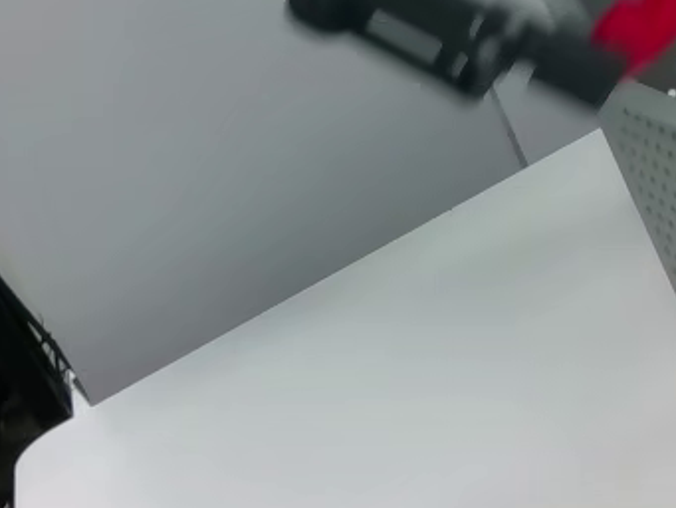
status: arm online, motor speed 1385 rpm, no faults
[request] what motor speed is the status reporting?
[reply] 1385 rpm
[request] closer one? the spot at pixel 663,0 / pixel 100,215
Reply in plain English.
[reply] The nearer one is the spot at pixel 663,0.
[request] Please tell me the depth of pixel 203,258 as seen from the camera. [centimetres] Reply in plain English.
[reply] Its depth is about 92.2 centimetres.
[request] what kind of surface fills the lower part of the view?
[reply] a plain, smooth white surface
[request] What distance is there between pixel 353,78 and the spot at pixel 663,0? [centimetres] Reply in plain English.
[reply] Looks like 55.4 centimetres.
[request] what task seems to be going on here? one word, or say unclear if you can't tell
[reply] unclear
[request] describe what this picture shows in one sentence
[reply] a tilted view of a bare white surface against a grey panel, with a blurry black object and a bit of red near the top, a dotted grey panel on the right and something black at the left edge.
